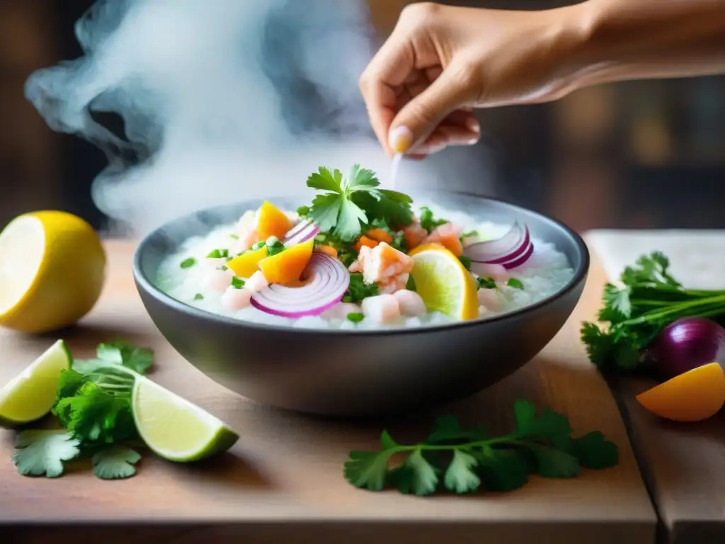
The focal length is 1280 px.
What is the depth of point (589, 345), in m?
0.705
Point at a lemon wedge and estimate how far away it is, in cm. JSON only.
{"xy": [444, 282], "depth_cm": 61.1}
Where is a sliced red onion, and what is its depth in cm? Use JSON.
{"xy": [308, 294], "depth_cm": 60.2}
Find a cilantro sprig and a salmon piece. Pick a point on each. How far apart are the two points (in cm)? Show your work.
Cilantro sprig: pixel (483, 457), depth ≈ 58.2 cm
Salmon piece: pixel (383, 265), depth ≈ 60.9 cm
Offset across the image ≈ 9.8 cm
Depth offset = 60.9 − 58.2 = 2.7 cm
Distance = √(offset across the image² + depth offset²) = √(9.8² + 2.7²) = 10.2 cm
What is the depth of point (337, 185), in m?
0.651
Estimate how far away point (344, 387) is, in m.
0.585
